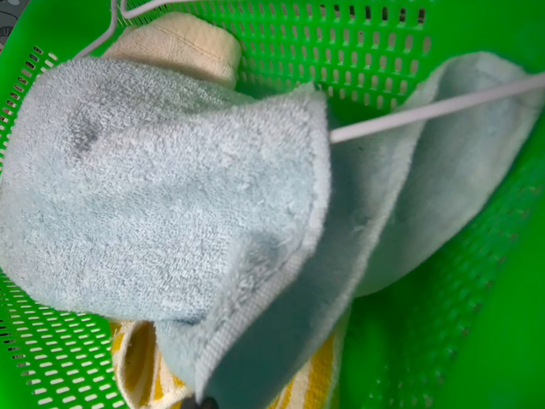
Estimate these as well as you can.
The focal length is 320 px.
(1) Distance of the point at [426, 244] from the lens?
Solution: 14.8 centimeters
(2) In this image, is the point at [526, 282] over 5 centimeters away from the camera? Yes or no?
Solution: Yes
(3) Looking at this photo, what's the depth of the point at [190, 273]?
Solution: 13.3 centimeters
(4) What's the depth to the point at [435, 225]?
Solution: 14.7 centimeters
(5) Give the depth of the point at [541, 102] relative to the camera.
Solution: 13.0 centimeters
